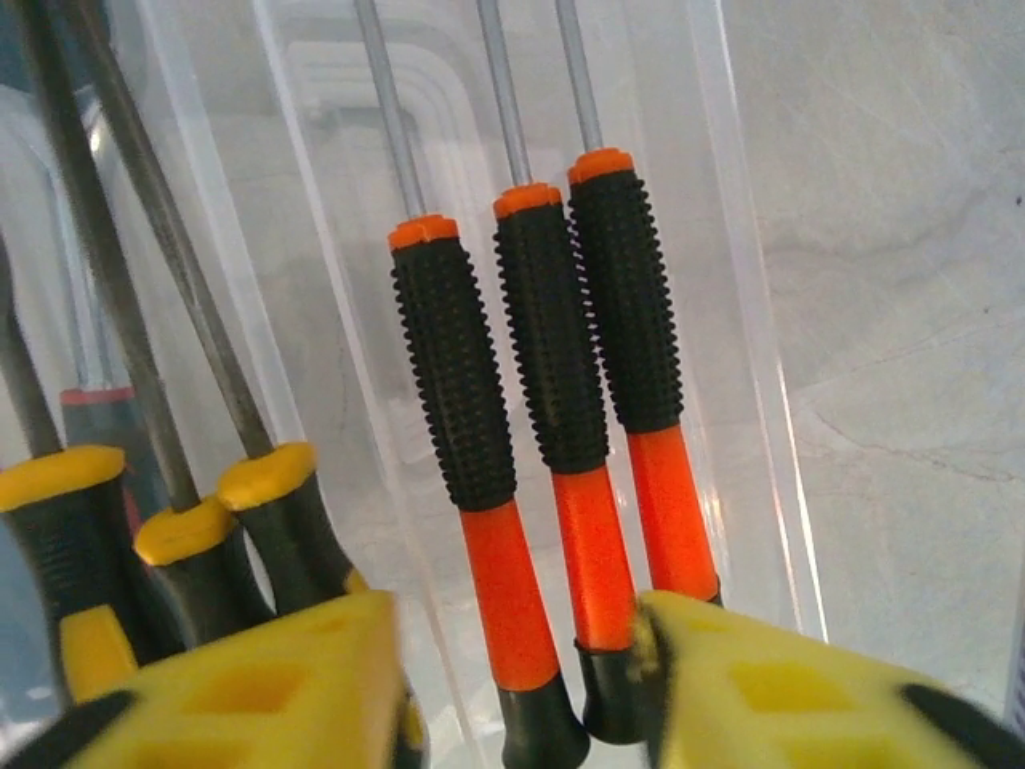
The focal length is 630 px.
For a viewer looking at a mirror reflection of this photo, which item sits on the left-hand side, the red-and-black grip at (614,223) or the handle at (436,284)? the red-and-black grip
Scanning the picture right to left like Arabic text, which would you reach first, the handle or the red-and-black grip? the red-and-black grip
